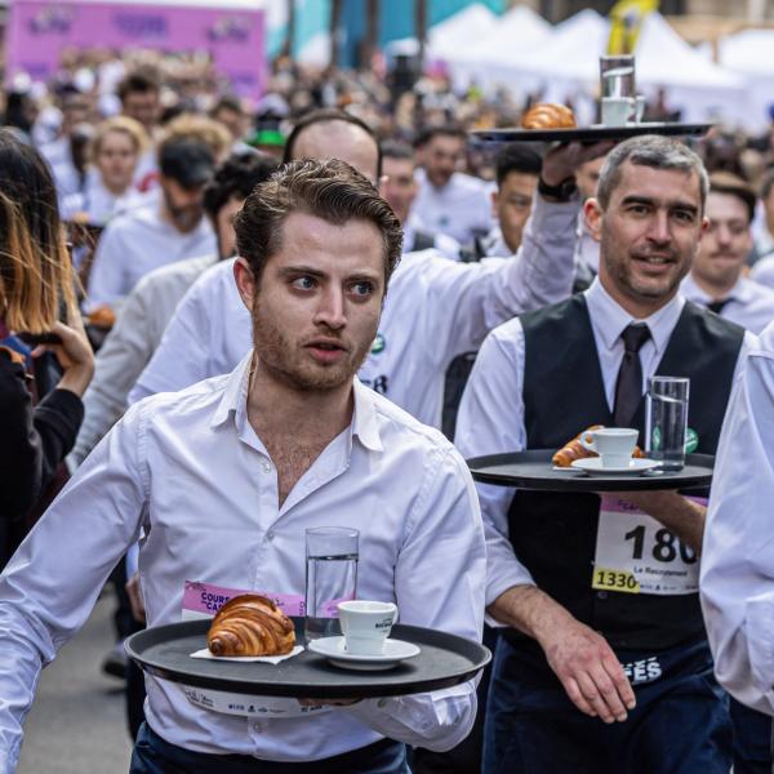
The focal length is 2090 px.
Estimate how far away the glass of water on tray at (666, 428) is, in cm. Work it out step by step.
Edges: (668, 376), (665, 470)
Actual size ~ 22.9 cm
Apparent size = sqrt((668 - 665)**2 + (470 - 376)**2) = 94 px
Distance = focal length * actual size / apparent size = 2090 * 22.9 / 94 = 509.2 cm
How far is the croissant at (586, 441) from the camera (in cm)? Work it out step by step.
Edges: (552, 457), (642, 453)
Actual size ~ 21.9 cm
Apparent size = sqrt((642 - 552)**2 + (457 - 453)**2) = 90 px
Distance = focal length * actual size / apparent size = 2090 * 21.9 / 90 = 508.6 cm
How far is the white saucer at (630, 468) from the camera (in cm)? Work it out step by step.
Edges: (570, 466), (658, 466)
Actual size ~ 20.8 cm
Apparent size = 658 - 570 = 88 px
Distance = focal length * actual size / apparent size = 2090 * 20.8 / 88 = 494.0 cm
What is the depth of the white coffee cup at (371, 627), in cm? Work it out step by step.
Edges: (338, 618), (397, 618)
Actual size ~ 9.8 cm
Apparent size = 397 - 338 = 59 px
Distance = focal length * actual size / apparent size = 2090 * 9.8 / 59 = 347.2 cm
